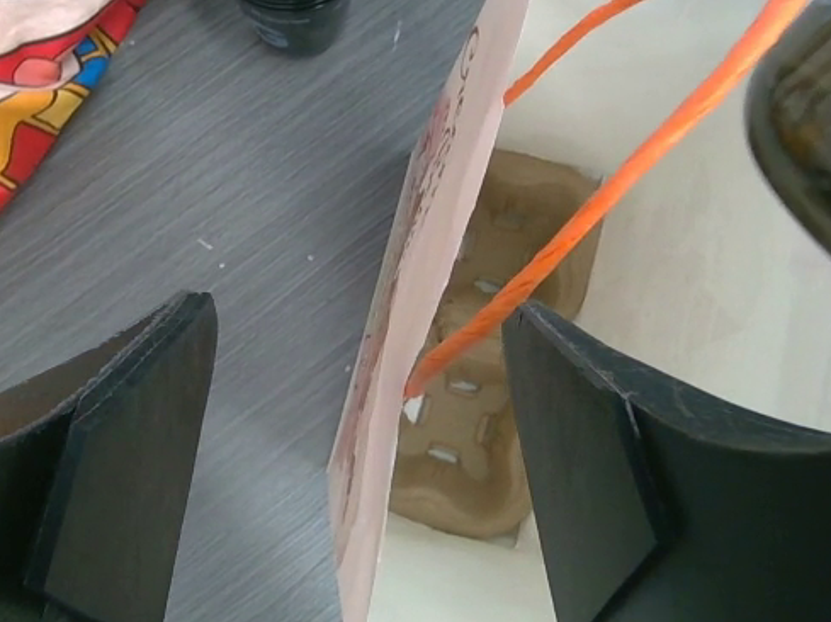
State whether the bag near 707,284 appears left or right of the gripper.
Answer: right
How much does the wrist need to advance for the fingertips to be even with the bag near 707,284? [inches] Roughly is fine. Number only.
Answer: 3
